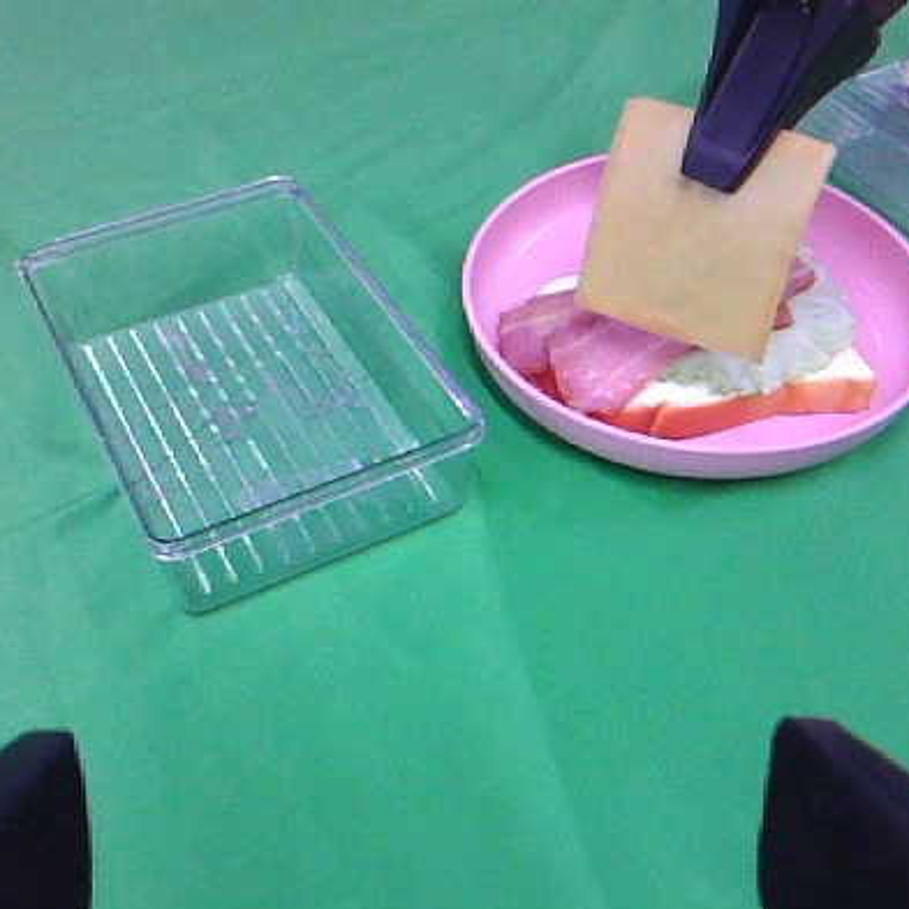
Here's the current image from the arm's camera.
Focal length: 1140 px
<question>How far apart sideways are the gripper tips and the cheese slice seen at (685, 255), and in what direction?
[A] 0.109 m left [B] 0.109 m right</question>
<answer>B</answer>
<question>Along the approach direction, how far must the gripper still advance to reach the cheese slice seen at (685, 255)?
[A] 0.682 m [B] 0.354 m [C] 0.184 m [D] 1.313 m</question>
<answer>B</answer>
